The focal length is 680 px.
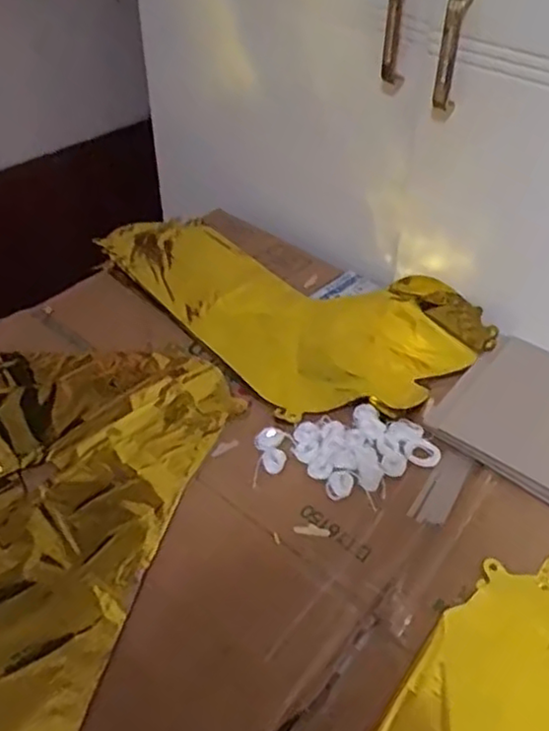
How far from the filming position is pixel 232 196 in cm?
116.1

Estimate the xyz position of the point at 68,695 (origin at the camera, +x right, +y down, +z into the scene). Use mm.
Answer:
(-130, 207, 451)

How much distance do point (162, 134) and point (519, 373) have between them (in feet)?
2.282

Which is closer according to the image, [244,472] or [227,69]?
[244,472]

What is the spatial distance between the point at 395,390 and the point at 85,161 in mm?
690

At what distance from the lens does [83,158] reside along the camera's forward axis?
1.063 metres

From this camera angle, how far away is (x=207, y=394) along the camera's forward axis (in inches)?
24.88

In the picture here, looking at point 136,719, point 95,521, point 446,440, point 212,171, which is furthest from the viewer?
point 212,171

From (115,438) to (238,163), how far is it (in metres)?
0.685

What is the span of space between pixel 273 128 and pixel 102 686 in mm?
884

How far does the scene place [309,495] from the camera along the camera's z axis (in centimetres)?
55.8

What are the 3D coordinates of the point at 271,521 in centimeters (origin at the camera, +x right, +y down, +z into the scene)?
(-0.2, 12.1, 53.9)

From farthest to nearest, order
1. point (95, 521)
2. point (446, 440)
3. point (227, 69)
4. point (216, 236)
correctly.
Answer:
point (227, 69) > point (216, 236) > point (446, 440) > point (95, 521)

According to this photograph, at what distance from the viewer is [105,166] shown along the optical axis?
1081 mm

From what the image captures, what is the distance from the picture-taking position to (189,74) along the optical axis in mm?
998

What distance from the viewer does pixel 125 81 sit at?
4.638 feet

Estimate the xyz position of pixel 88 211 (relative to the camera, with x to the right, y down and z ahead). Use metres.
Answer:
(-0.301, -0.251, 1.102)

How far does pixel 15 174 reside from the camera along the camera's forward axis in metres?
1.026

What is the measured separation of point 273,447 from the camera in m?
0.587

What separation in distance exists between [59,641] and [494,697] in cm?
28.6

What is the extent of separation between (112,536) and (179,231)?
17.07 inches

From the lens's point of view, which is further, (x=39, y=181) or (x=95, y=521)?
(x=39, y=181)

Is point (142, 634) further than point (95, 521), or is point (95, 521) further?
point (95, 521)
